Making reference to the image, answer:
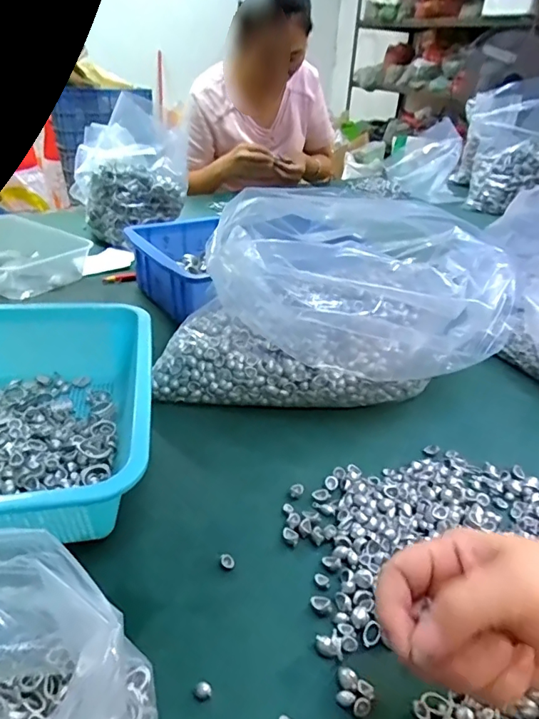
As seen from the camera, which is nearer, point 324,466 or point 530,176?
point 324,466

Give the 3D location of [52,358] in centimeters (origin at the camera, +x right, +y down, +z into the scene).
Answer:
(-22.4, -0.1, 50.5)

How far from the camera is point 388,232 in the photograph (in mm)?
536

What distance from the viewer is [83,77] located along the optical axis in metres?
2.429

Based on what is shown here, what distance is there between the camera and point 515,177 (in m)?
1.129

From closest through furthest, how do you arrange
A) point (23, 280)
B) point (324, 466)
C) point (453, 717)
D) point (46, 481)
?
point (453, 717) → point (46, 481) → point (324, 466) → point (23, 280)

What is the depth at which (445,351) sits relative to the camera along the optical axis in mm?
443

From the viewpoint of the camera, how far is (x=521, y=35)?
2.136 m

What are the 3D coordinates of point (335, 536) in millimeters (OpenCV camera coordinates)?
(47, 127, 351)

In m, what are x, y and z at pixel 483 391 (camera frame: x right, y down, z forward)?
(0.238, 0.035, 0.545)

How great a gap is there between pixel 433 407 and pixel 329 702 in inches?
12.22

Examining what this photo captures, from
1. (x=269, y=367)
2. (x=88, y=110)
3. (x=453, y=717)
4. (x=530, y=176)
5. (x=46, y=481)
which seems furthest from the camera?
(x=88, y=110)

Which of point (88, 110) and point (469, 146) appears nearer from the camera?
point (469, 146)

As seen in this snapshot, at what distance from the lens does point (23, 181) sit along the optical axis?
2.006 metres

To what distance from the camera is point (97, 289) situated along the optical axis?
28.15 inches

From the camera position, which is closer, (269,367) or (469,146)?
(269,367)

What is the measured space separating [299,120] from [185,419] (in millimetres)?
1154

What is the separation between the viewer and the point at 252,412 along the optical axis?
0.482 metres

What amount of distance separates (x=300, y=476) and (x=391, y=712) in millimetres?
177

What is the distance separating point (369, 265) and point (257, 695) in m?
0.392

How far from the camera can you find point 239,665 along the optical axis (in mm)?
277

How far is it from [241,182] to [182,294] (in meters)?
0.848

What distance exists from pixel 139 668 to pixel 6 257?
698mm
